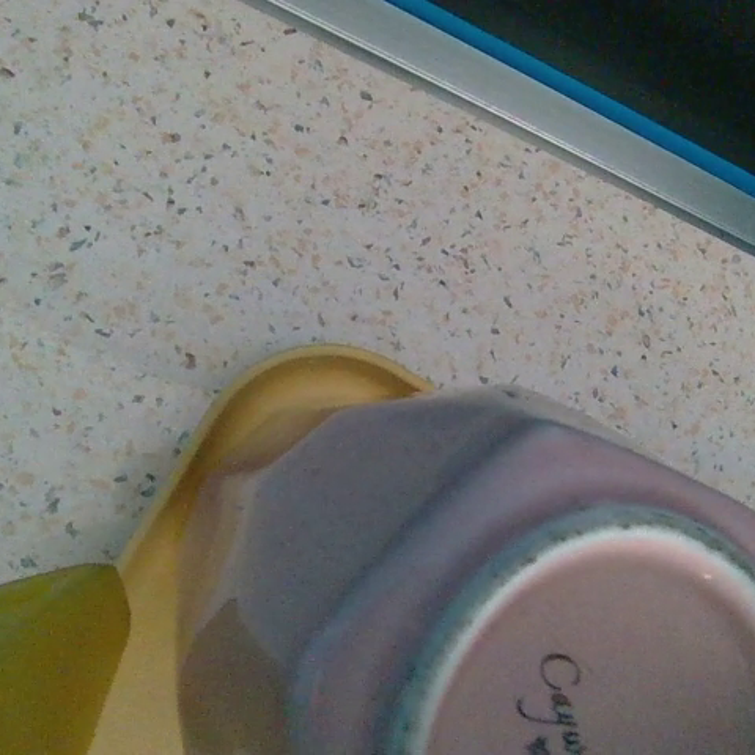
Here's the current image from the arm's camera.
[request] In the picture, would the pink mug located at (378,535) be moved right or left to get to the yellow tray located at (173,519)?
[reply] left
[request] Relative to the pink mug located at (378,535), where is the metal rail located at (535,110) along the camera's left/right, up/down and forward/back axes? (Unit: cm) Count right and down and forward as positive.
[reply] (+5, -11, +15)
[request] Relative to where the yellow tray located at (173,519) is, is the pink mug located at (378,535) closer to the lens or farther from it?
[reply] closer
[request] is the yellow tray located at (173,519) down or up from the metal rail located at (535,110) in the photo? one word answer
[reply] down
